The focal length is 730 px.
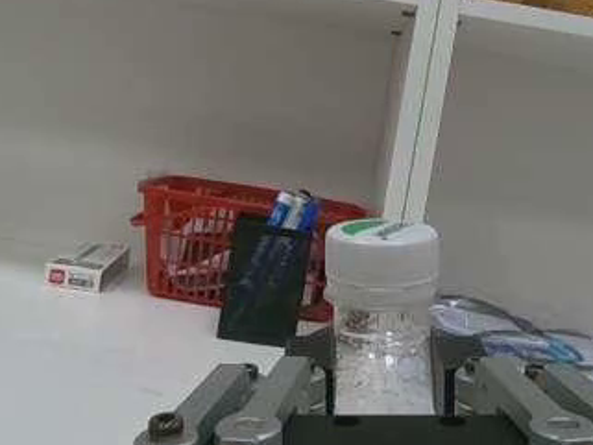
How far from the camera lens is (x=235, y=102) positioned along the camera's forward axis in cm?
90.7

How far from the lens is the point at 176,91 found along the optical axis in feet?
2.982

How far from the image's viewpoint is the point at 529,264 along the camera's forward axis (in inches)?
36.00

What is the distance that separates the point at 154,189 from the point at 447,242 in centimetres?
38.0

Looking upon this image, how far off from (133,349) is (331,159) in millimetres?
396

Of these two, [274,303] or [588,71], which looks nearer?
[274,303]

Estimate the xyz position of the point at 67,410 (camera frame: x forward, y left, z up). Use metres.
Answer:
(0.475, 0.145, -0.119)

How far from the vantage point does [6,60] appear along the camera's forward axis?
0.917 meters

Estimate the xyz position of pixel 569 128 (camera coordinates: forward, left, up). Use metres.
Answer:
(0.887, -0.345, 0.119)

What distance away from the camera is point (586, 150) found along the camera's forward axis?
890mm

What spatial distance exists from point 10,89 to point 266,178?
33.9cm

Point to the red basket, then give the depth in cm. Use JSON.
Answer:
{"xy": [205, 237], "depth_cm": 75.4}

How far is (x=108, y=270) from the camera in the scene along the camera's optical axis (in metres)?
0.792

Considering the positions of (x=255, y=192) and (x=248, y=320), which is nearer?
(x=248, y=320)

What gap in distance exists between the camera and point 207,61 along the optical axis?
902 millimetres

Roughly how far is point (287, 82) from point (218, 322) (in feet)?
1.176

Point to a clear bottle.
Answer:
(381, 311)

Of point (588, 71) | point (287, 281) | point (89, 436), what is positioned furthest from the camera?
point (588, 71)

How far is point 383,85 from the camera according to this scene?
2.940 ft
